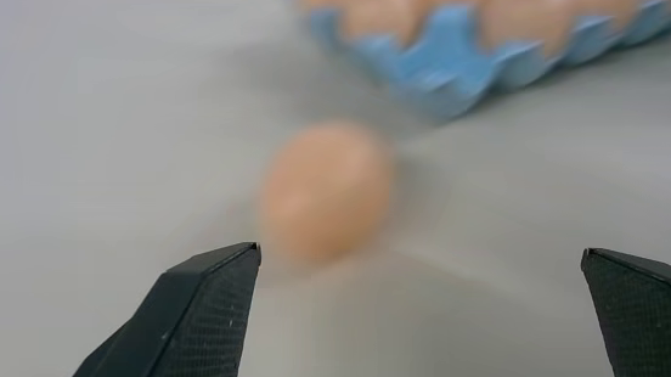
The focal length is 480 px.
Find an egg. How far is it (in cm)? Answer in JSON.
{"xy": [328, 187], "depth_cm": 14.0}
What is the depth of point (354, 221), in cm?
14.7
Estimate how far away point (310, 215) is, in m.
0.14
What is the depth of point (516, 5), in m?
0.22
